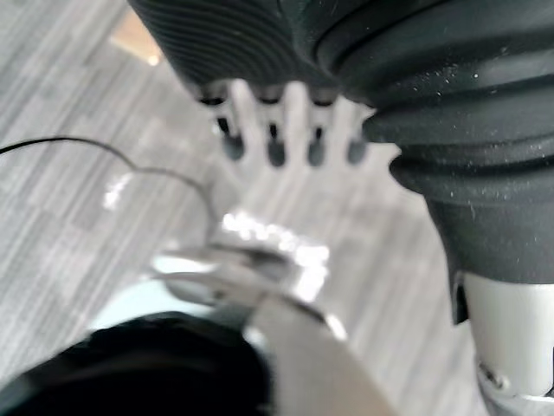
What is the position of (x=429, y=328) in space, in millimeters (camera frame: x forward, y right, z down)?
(604, 333, 260)

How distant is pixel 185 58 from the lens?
3.22 inches

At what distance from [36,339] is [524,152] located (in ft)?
2.586

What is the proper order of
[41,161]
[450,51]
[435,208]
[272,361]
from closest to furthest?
[450,51]
[435,208]
[272,361]
[41,161]

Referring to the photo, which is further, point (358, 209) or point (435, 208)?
point (358, 209)

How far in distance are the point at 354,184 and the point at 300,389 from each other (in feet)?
1.621

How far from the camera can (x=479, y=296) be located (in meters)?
0.077

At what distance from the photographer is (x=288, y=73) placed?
8.7 cm

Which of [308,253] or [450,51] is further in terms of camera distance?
[308,253]

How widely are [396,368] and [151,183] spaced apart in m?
0.680

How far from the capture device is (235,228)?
1.886 feet

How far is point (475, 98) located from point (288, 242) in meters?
0.540

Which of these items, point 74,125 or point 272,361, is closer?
point 272,361

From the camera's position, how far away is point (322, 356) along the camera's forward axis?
212 millimetres

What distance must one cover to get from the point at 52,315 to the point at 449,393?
0.887 meters

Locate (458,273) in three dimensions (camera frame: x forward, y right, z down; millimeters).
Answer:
(81, 53, 18)

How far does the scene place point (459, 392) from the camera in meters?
0.606

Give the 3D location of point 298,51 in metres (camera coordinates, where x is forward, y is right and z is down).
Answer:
(0.070, 0.004, -0.044)

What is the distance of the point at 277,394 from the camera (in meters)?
0.168

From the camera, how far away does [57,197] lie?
0.557 meters

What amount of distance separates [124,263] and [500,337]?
2.076 feet

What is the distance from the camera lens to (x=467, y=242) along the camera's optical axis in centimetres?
7.1

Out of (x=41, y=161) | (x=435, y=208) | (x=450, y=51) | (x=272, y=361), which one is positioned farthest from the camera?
(x=41, y=161)
